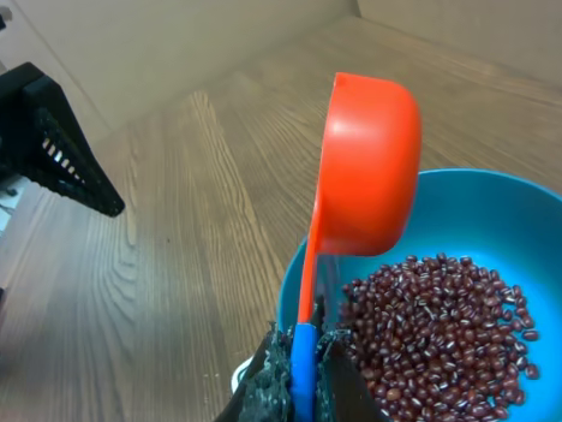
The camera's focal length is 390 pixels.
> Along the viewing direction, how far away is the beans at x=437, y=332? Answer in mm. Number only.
221
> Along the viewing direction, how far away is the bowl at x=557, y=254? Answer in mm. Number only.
201
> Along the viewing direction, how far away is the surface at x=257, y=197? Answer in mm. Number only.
497
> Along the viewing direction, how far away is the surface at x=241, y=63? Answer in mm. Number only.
921
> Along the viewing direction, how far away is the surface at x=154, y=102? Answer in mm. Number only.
932
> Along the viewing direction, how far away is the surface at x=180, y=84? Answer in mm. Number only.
923
